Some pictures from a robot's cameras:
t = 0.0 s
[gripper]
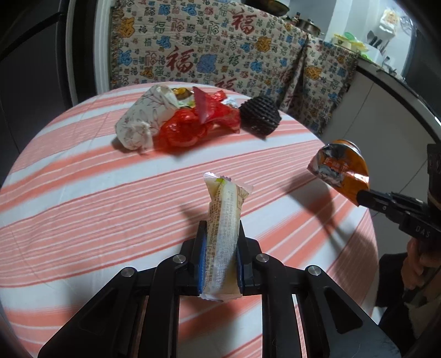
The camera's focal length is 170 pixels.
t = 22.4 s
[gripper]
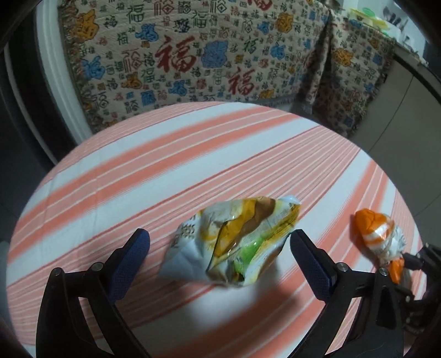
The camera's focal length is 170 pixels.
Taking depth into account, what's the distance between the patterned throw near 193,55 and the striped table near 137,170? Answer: roughly 42.0 cm
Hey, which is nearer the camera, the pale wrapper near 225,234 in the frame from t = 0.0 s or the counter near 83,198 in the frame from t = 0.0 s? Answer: the pale wrapper
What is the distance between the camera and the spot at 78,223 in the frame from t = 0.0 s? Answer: roughly 12.1 cm
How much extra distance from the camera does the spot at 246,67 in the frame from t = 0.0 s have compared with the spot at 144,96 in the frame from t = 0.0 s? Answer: roughly 52.0 cm
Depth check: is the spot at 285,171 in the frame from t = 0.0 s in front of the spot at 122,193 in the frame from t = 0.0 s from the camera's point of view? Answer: no
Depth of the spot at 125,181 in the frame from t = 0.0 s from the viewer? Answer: roughly 16.7 cm
